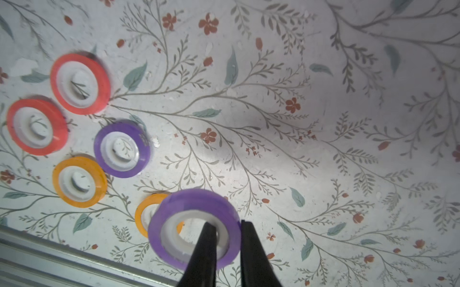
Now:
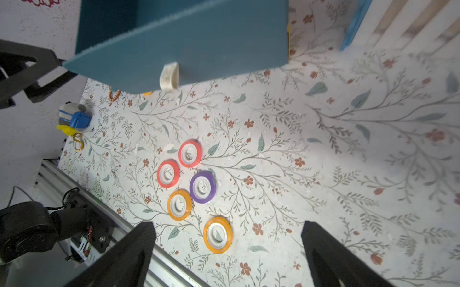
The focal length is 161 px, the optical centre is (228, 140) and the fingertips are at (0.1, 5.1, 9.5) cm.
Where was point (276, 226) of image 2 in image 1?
[249, 198]
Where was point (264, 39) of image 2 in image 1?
out of view
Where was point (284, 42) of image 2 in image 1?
out of view
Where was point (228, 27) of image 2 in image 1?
out of view
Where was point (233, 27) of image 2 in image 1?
out of view
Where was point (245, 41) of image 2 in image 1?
out of view
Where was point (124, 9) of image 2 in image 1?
out of view
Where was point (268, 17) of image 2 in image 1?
out of view
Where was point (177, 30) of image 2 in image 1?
out of view
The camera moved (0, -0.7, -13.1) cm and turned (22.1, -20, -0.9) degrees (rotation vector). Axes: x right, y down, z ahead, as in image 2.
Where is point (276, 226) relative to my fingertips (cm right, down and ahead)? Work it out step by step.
Same point in image 1: (249, 198)
Lens distortion: small
Corrected for the turn = (249, 198) rotated by (-22.1, 20, 0.9) degrees = (327, 303)
Parallax in y = 303 - 226 = 77 px
Pixels from centre = 303 - 140 = 163 px
Depth = (focal length * move down - pixels from centre * move ahead) / parallax = (161 * (-0.7) - 163 * (-13.1)) / 77 = (-112.7 - (-2135.3)) / 77 = 2022.6 / 77 = 26.3 cm
Right of the camera ~ 8.0 cm
Down from the camera ~ 13.2 cm
From the fingertips = (right, down, depth) - fingertips = (8.0, 13.2, 26.3) - (0.1, 5.1, 9.5) = (7.9, 8.1, 16.8) cm
Would the fingertips close on that exact spot? no
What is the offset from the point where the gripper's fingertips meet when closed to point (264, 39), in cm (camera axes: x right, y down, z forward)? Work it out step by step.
Same point in image 1: out of view, so can't triangulate
Estimated depth ~ 10.8 cm
Right of the camera ~ 2.5 cm
Down from the camera ~ -6.3 cm
From the fingertips = (right, down, depth) - fingertips = (2.5, -6.3, 10.8) - (0.1, 5.1, 9.5) = (2.4, -11.4, 1.3) cm
Would the fingertips close on that exact spot? no
